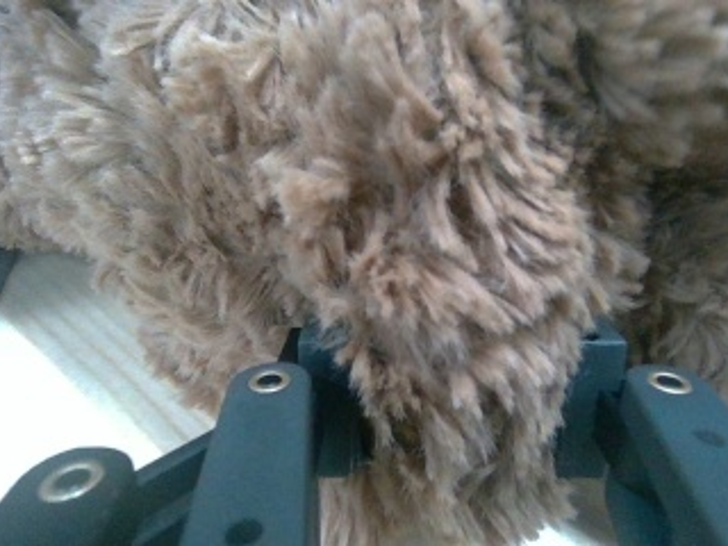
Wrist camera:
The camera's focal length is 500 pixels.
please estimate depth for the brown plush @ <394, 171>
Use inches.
approximately 2.9 in

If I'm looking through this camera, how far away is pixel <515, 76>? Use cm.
approximately 7.0 cm

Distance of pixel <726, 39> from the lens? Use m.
approximately 0.060 m

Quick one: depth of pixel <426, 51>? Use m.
approximately 0.069 m

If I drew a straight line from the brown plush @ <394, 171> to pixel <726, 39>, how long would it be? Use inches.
approximately 1.8 in

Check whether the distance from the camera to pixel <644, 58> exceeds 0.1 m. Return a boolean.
false

